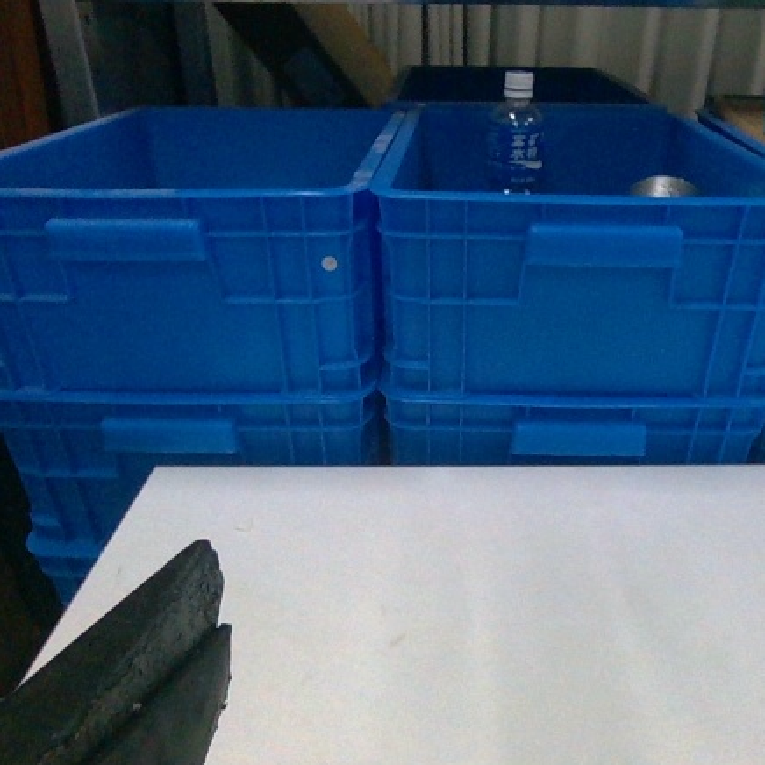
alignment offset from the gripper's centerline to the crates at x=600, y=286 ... right: 95 mm, down: 112 mm
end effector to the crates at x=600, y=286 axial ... 402 mm
